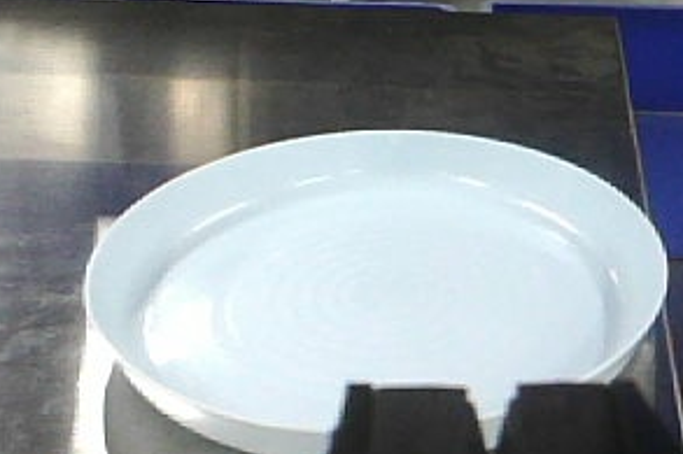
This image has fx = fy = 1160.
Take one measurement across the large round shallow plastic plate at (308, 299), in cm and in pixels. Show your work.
True size ≈ 17.5 cm
Endpoints: (94, 325), (666, 257)
Size in the image = √((666 - 94)² + (325 - 257)²) = 576 px
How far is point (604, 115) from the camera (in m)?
0.523
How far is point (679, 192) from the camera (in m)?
1.142
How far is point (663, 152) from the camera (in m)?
1.125
